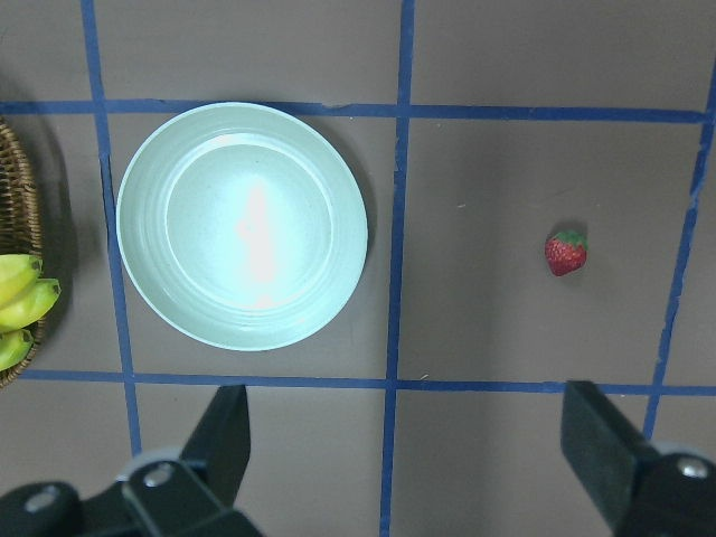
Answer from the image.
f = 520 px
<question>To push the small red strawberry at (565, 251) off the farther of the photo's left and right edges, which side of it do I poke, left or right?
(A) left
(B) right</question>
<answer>B</answer>
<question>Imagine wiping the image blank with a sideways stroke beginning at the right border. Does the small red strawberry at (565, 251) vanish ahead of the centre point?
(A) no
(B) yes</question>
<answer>B</answer>
